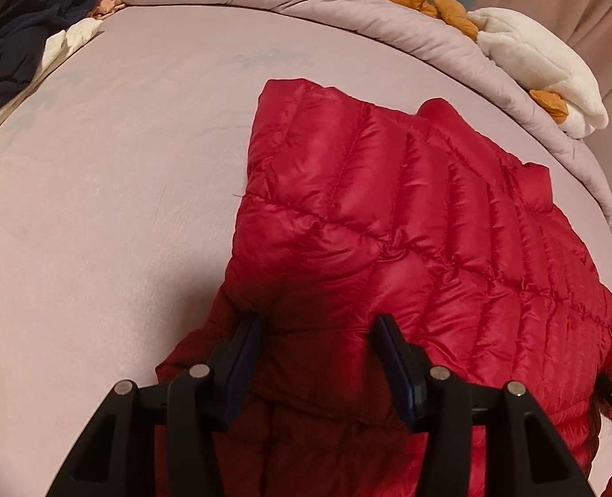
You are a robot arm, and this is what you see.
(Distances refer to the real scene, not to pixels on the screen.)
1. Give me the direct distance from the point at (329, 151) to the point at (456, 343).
10.6 cm
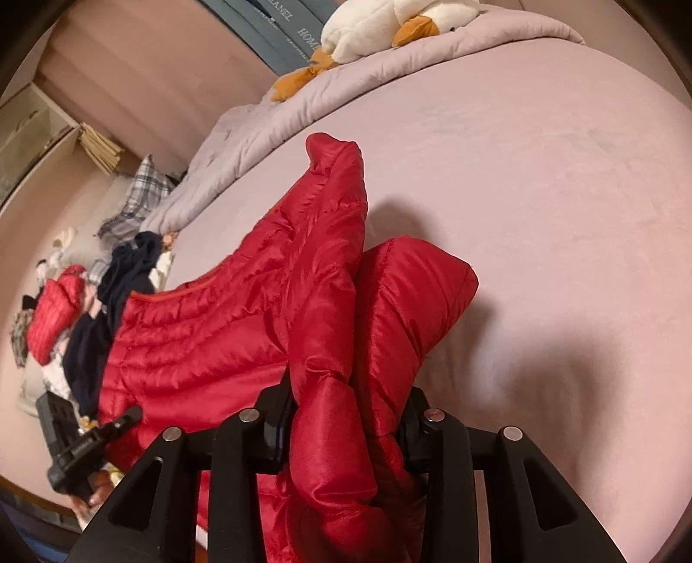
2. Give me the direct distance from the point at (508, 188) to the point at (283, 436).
25.4 cm
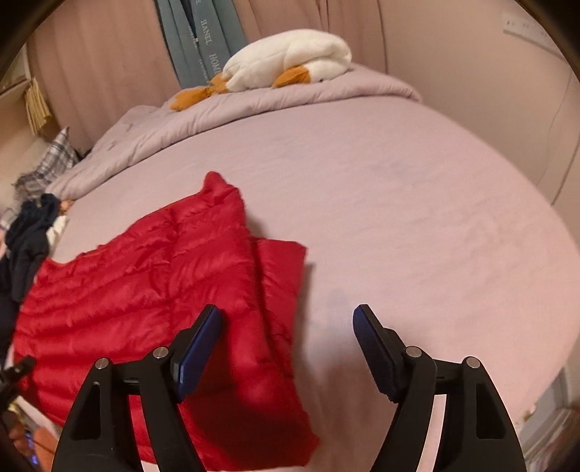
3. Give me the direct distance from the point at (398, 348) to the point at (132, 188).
64.4 cm
